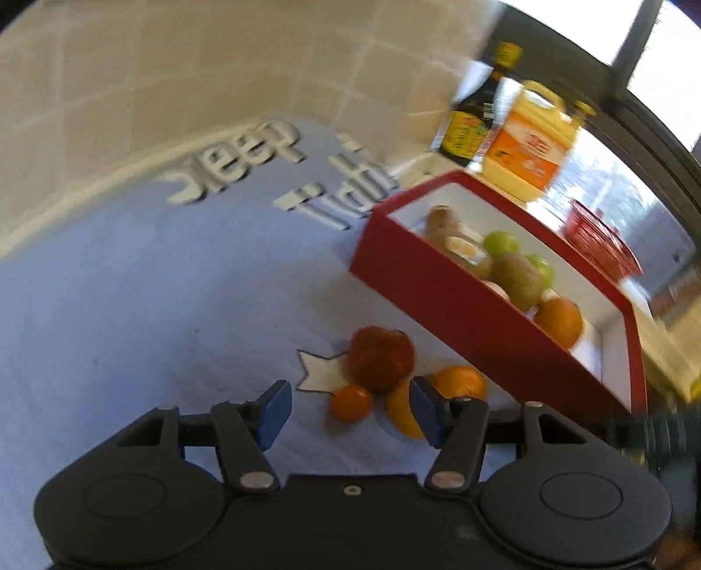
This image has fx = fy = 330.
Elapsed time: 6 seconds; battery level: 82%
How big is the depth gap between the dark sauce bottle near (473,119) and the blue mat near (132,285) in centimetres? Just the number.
29.1
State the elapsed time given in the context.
The elapsed time is 6 seconds.
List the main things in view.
Round fruits, a red box, a dark bottle, a yellow jug, a red basket, a black gripper
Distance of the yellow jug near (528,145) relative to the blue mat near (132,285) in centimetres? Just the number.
61.8
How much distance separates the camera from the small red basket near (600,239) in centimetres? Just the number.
47.0
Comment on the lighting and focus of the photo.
Bright window at upper right, dimmer foreground, slightly blurry
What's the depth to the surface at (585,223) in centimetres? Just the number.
47.2
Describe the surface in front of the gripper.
A blue surface with printed lettering
